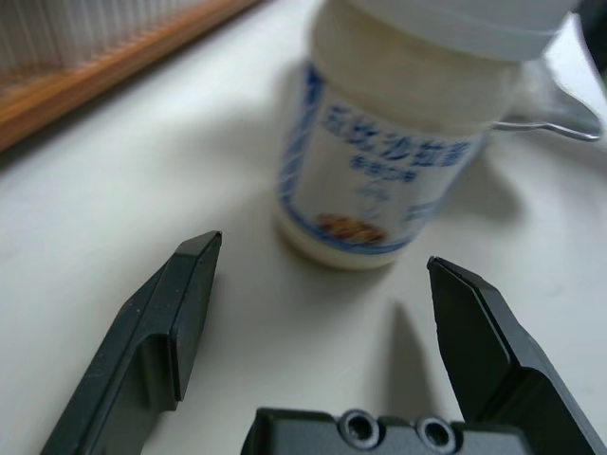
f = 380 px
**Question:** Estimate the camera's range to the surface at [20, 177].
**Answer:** 132mm.

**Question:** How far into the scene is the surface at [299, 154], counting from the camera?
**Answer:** 106mm.

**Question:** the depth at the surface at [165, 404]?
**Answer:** 77mm.

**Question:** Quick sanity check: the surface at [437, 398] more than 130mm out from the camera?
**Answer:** No.

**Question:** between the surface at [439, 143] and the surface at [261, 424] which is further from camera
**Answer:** The surface at [439, 143].

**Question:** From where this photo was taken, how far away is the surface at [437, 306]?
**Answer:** 100mm.

